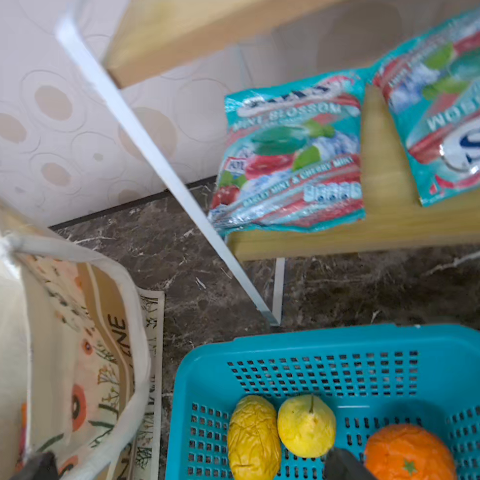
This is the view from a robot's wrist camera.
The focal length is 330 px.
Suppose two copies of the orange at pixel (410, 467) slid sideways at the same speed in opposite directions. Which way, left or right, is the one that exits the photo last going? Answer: left
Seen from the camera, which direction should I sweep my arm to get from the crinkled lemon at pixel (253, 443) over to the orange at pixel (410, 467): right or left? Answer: right
